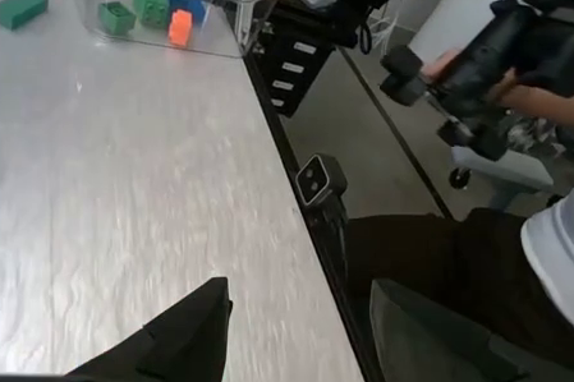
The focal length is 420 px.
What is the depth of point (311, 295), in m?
0.39
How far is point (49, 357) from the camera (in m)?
0.27
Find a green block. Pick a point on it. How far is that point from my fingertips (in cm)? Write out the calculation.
Where the fingertips would meet: at (288, 300), depth ≈ 11.0 cm
Green block: at (116, 18), depth ≈ 50.0 cm
Ahead = object depth - fingertip depth = 50.0 - 11.0 = 39.0 cm
Right of the fingertips ≈ -17.2 cm
Down from the fingertips ≈ -27.3 cm
Total distance = √(ahead² + right² + down²) = √(39.0² + (-17.2)² + (-27.3)²) = 50.6 cm
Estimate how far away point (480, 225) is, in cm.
84.5
